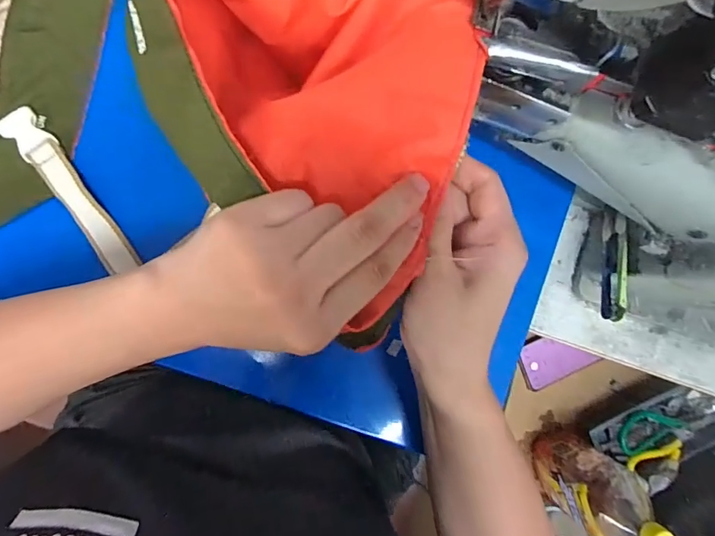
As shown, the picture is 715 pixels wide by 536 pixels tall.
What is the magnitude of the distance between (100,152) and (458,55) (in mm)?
315

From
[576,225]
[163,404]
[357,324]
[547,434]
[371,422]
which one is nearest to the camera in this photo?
[357,324]

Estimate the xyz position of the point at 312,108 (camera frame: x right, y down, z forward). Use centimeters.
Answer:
(-2.5, -8.8, 24.7)

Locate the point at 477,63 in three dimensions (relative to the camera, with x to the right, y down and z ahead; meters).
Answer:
(0.065, -0.111, 0.244)

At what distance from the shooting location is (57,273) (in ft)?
1.28

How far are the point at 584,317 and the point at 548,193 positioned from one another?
0.468ft

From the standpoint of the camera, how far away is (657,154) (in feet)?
0.95

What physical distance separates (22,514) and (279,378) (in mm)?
194

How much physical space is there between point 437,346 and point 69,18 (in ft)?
1.34

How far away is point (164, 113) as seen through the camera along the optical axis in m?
0.26

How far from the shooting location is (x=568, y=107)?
0.897 feet

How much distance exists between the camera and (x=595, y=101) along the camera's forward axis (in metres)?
0.27

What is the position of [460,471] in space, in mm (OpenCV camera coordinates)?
(70, 137, 319)

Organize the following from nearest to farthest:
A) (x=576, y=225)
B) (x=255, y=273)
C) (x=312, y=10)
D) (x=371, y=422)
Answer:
(x=255, y=273), (x=312, y=10), (x=371, y=422), (x=576, y=225)

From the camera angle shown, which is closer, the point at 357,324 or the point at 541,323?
the point at 357,324

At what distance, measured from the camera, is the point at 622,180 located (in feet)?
1.04

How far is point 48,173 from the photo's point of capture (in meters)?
0.38

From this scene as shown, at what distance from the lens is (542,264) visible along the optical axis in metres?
0.43

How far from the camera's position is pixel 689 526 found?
76.9 centimetres

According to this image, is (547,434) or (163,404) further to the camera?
(547,434)

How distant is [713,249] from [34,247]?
533mm

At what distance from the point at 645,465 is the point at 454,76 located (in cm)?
73.7
